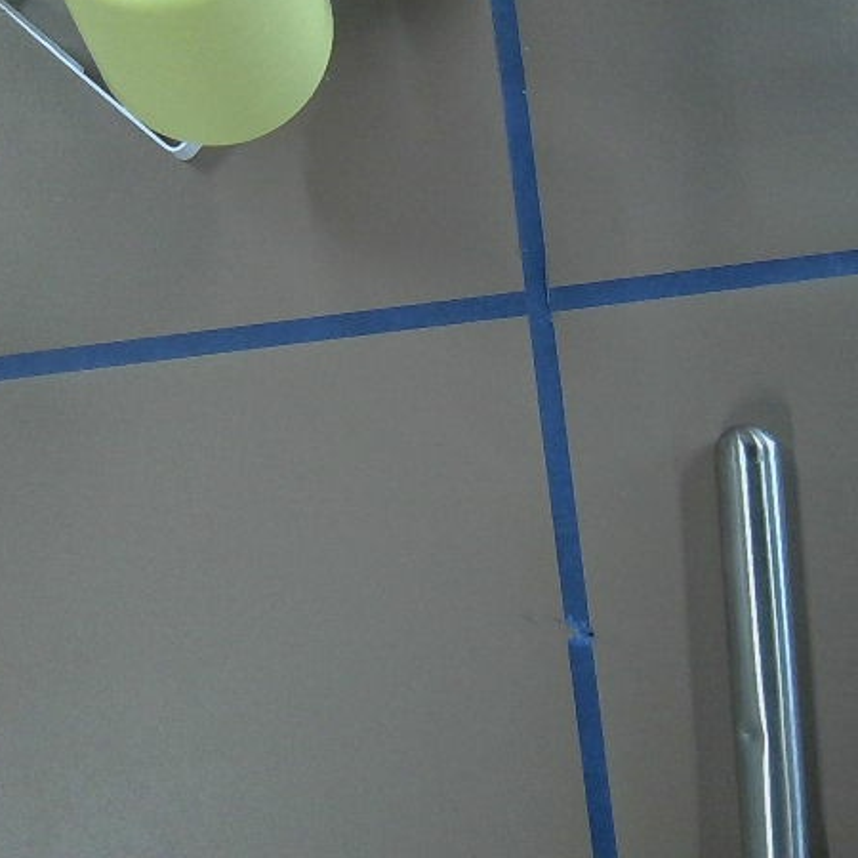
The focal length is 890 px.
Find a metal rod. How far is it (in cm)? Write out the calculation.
Pixel: (759, 614)
Opposite edges: (730, 645), (793, 641)
Apparent span = √((793 - 730)² + (645 - 641)²) = 63 px
True span ≈ 2.4 cm
Distance = focal length × true span / apparent span = 890 × 2.4 / 63 = 33.9 cm
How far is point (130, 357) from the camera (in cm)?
36.1
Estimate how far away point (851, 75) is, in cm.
35.2
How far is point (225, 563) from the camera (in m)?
0.363
